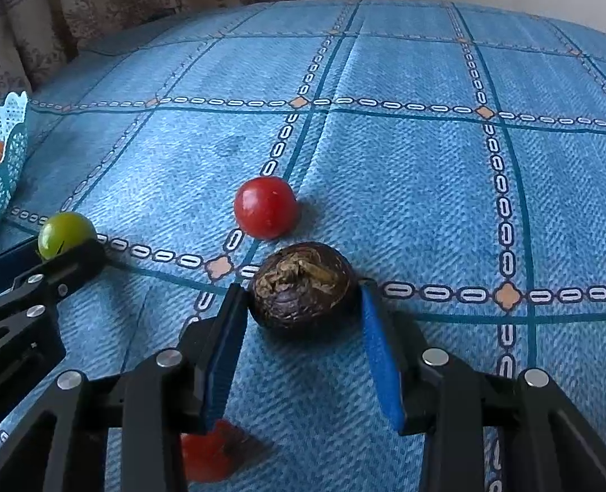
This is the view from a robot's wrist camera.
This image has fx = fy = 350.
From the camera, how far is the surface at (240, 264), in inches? 6.1 inches.
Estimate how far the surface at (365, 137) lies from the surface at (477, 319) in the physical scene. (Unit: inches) 4.8 inches.
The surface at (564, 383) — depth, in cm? 9.8 centimeters.
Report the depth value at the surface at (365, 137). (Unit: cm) 19.5 centimeters.
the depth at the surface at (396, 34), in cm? 27.7 centimeters.
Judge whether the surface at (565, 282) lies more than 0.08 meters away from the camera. Yes.
